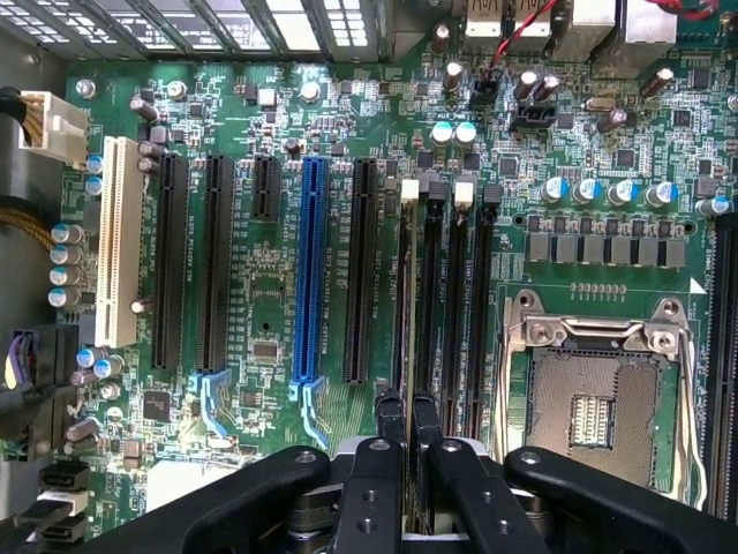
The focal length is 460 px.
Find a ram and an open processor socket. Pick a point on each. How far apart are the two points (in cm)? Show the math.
Ram: at (405, 289), depth ≈ 18.5 cm
Open processor socket: at (594, 405), depth ≈ 17.9 cm
Offset in the image plane ≈ 8.8 cm
Depth offset = 18.5 − 17.9 = 0.6 cm
Distance = √(offset in the image plane² + depth offset²) = √(8.8² + 0.6²) = 8.8 cm
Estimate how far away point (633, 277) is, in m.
0.179
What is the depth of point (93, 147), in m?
0.197
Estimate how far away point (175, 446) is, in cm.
19.7
